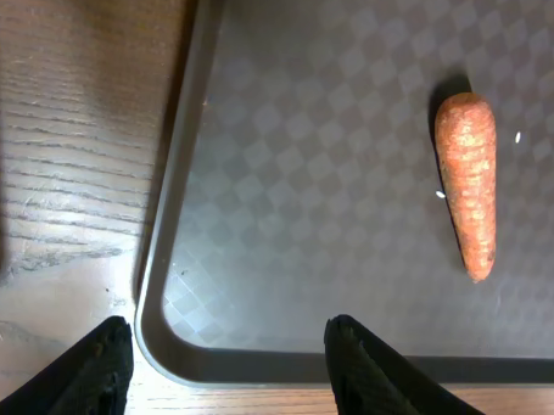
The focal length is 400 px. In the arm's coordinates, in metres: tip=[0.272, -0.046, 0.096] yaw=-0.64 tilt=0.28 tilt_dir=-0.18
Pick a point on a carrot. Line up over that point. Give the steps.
Carrot: pixel (464, 128)
Going straight down, the gripper lands at: (170, 199)
Gap right in the picture: about 0.139 m
Gap up in the picture: about 0.034 m
Picture right, in the arm's axes = (cos(yaw), sin(yaw)) = (cos(-0.64), sin(-0.64)) = (0.802, -0.597)
Picture up, in the arm's axes = (-sin(yaw), cos(yaw)) = (0.597, 0.802)
Move = gap right * picture right + gap up * picture up = 0.139 * (0.802, -0.597) + 0.034 * (0.597, 0.802) = (0.132, -0.056) m
New position = tip + move = (0.272, -0.046) + (0.132, -0.056) = (0.404, -0.102) m
Length of the move = sqrt(0.132^2 + (-0.056)^2) = 0.143 m
Lined up before the move (within 0.02 m)? 0.143 >= 0.02, so no
